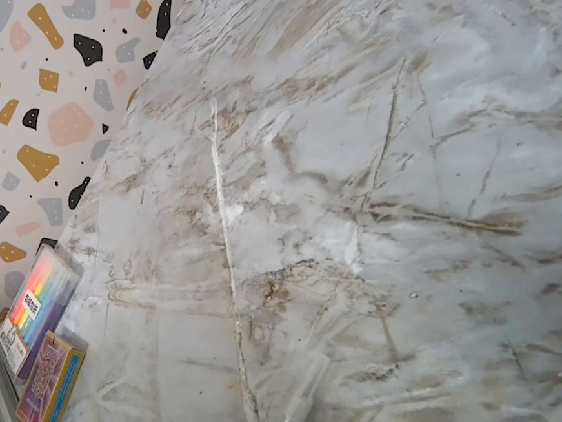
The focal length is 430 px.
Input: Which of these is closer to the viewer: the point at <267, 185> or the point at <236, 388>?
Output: point at <236, 388>
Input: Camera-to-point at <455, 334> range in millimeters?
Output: 244
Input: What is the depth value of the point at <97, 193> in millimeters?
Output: 496
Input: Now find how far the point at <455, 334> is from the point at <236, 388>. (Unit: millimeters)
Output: 134
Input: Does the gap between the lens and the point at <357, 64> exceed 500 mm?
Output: Nope.
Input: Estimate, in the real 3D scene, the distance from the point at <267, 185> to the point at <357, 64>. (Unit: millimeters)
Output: 101
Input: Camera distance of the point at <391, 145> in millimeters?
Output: 312
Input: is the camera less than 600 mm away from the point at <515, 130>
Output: Yep.
